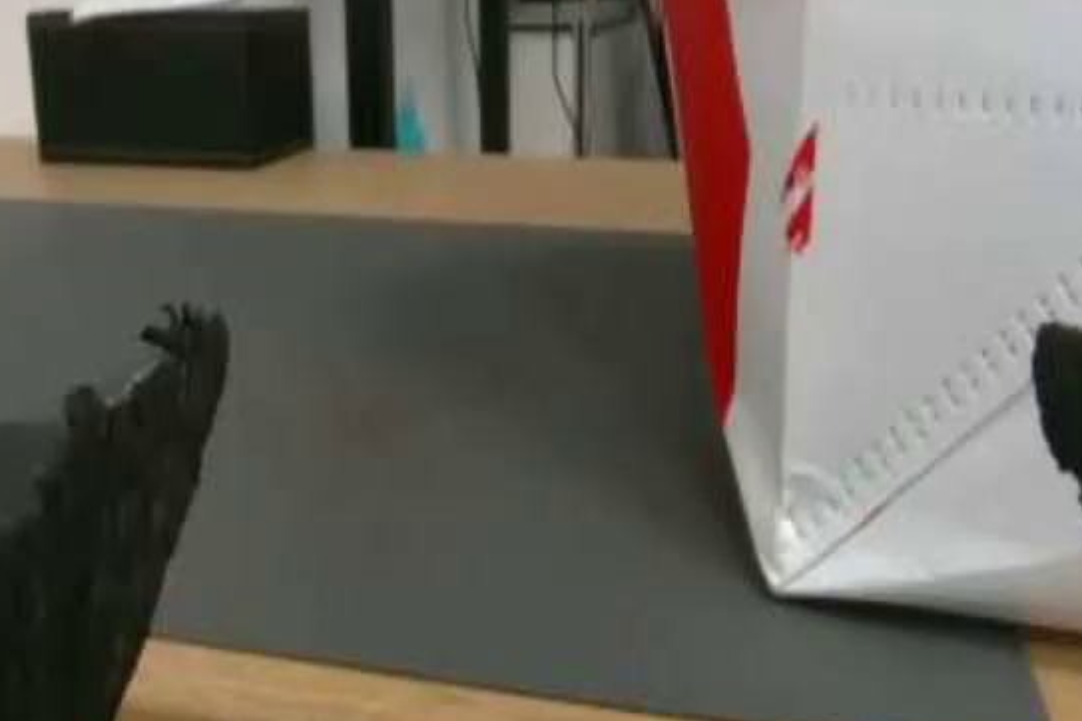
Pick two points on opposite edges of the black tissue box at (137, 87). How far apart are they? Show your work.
Physical span ≈ 22.3 cm
Opposite edges: (34, 87), (309, 87)
Apparent span = 309 − 34 = 275 px
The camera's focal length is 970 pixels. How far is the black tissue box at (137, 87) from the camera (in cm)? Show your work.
Depth = focal length × physical span ÷ apparent span = 970 × 22.3 ÷ 275 = 78.7 cm
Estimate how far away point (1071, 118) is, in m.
0.225
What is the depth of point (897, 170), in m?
0.240
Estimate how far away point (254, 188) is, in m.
0.720
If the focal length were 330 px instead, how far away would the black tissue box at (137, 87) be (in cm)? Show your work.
Depth = focal length × physical span ÷ apparent span = 330 × 22.3 ÷ 275 = 26.8 cm
